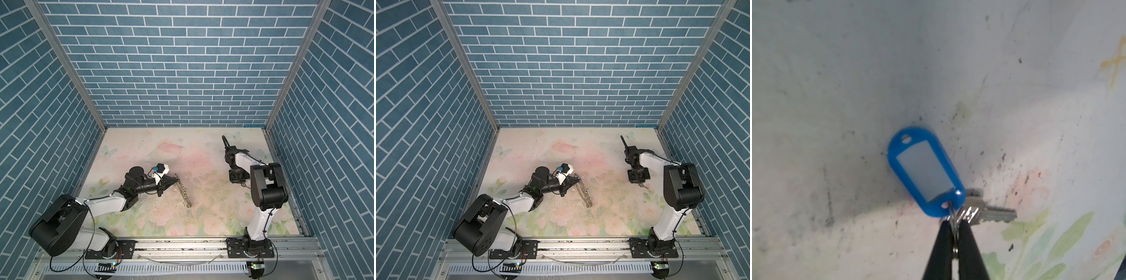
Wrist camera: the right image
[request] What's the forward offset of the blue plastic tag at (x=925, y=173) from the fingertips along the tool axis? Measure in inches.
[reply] 0.3 in
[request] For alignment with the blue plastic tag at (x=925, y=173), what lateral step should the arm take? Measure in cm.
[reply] Left 1.1 cm
